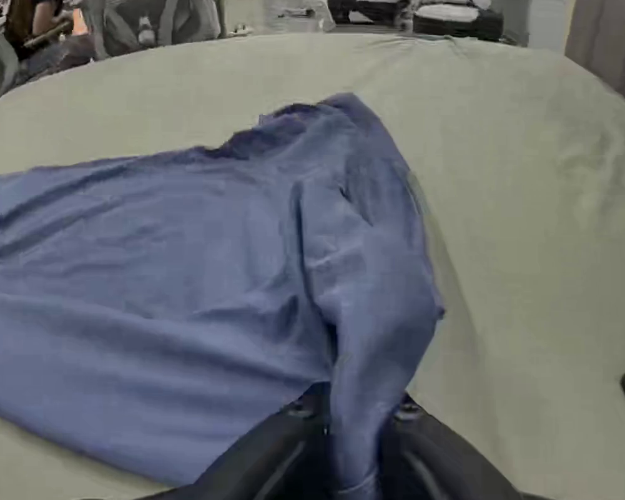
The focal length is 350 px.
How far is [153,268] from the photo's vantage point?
27.9cm

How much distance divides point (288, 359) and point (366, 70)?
1.911 feet

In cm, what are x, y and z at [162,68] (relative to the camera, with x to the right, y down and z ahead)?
(-36.8, -41.9, 73.2)

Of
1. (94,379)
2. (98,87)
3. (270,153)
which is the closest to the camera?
(94,379)

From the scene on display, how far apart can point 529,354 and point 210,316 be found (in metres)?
0.22

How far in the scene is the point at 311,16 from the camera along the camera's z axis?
341.2cm

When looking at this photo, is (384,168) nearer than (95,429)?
No

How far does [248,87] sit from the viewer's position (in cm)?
57.1

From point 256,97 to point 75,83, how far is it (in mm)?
664

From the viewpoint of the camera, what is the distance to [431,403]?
198 mm

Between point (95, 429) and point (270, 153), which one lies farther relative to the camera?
point (270, 153)

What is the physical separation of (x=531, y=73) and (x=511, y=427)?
2.429 ft

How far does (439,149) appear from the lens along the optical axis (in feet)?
1.28

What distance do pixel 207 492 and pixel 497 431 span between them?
18.6cm

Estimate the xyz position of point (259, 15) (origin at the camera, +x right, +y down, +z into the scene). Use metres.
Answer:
(-0.729, -2.808, 3.677)

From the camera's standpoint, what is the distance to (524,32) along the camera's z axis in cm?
219.5

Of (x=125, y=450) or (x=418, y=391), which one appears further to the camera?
(x=418, y=391)

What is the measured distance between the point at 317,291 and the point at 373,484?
5.38 inches

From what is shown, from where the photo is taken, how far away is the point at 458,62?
641 millimetres

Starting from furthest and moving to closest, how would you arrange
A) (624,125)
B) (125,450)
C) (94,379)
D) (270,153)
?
1. (624,125)
2. (270,153)
3. (94,379)
4. (125,450)

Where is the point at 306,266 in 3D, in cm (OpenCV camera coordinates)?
(-0.4, 1.0, 23.0)

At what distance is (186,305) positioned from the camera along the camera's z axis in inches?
9.46

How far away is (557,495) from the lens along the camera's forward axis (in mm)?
141
